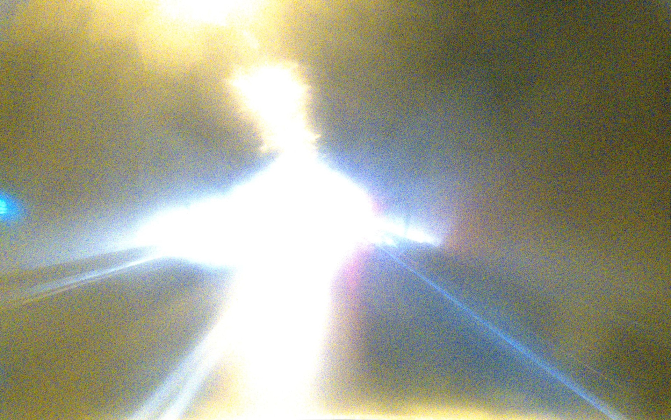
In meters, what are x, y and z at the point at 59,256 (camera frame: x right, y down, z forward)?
(-6.62, 1.10, 13.27)

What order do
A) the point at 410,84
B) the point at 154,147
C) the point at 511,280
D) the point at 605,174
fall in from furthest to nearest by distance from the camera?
the point at 154,147 > the point at 410,84 > the point at 511,280 > the point at 605,174

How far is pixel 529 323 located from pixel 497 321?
93 centimetres

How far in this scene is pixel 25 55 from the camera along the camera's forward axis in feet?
36.9

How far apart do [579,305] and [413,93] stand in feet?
36.5

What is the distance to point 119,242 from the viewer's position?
57.0ft

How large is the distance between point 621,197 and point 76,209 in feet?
42.8

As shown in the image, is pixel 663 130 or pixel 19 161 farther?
pixel 19 161

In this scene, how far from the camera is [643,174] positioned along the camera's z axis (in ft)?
23.2

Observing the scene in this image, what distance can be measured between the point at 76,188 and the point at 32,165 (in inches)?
98.0

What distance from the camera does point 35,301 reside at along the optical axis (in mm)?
9324

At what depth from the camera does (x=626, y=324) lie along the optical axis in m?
6.66

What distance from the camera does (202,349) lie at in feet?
20.3

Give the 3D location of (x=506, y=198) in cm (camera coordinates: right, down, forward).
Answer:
(367, -16, 1246)

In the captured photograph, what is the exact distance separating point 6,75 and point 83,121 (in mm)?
3562

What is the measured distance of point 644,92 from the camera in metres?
6.97

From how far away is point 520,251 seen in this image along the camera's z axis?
1123cm

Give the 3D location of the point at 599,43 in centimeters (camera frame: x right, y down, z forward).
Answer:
(359, -215, 784)

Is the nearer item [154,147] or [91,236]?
[91,236]

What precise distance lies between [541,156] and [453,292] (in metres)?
2.92

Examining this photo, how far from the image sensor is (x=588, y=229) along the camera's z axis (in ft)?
27.9

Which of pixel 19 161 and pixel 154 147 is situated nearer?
pixel 19 161

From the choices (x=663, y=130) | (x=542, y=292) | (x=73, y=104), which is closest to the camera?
(x=663, y=130)
